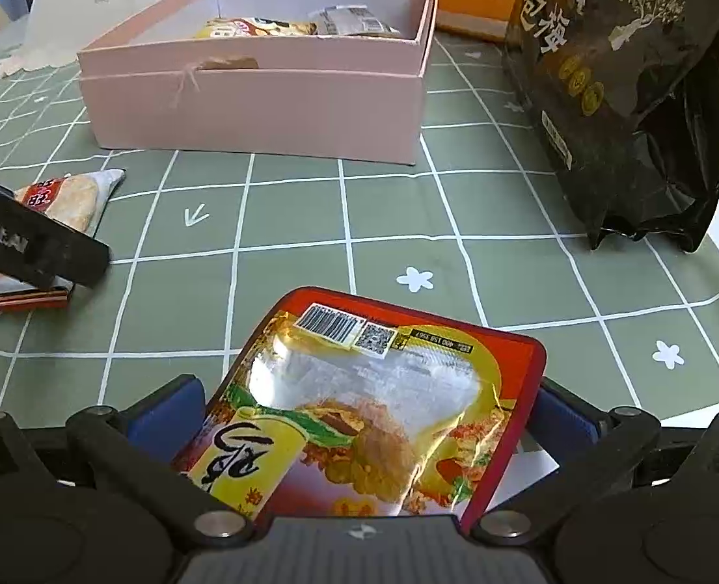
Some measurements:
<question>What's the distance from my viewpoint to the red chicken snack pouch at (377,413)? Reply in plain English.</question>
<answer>Looks like 5.2 inches.</answer>
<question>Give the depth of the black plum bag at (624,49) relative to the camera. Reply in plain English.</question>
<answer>6.4 inches, roughly.</answer>
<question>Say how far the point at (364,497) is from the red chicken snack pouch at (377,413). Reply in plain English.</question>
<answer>Roughly 1.0 inches.</answer>
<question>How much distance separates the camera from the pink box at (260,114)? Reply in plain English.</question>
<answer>9.2 inches or so.</answer>
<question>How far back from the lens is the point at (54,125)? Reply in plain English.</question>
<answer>11.5 inches, roughly.</answer>
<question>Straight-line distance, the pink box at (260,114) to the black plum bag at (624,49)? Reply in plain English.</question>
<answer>Roughly 7.0 inches in a straight line.</answer>
